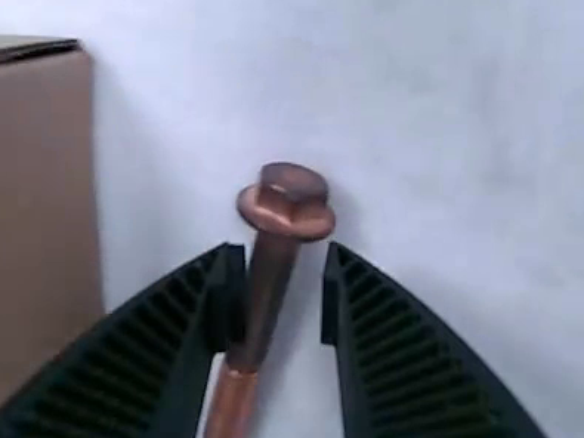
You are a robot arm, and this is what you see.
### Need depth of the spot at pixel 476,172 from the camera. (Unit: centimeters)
Depth: 13.8 centimeters.

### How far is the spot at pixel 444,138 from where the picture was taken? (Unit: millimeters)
It's about 138 millimeters away.

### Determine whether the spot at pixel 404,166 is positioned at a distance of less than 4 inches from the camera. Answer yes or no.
no

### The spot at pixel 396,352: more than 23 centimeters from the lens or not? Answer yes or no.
no

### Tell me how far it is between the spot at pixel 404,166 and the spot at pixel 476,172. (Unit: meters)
roughly 0.015 meters

